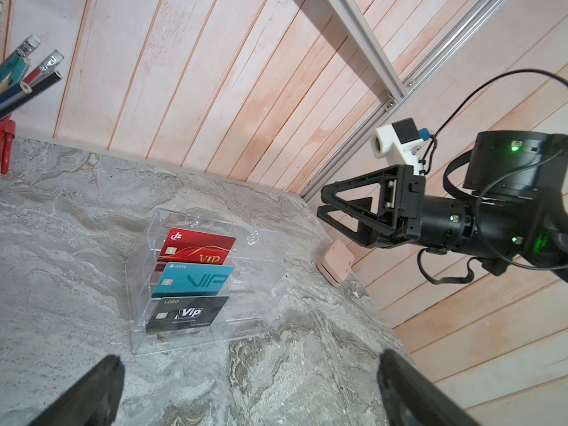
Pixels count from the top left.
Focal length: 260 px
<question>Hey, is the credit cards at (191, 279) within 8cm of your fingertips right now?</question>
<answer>no</answer>
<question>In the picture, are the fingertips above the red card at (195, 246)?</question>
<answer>no</answer>
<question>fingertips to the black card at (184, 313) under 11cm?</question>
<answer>no</answer>
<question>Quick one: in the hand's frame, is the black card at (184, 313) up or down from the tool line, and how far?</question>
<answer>12.9cm down</answer>
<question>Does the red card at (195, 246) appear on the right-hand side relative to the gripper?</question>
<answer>no</answer>
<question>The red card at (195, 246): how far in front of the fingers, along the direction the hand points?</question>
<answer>17.9cm</answer>
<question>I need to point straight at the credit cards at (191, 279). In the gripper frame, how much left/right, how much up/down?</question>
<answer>6.4cm left; 10.0cm down</answer>
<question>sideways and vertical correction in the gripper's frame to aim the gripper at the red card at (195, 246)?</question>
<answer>6.0cm left; 7.0cm down</answer>
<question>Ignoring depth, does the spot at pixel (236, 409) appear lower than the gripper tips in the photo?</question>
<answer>yes</answer>
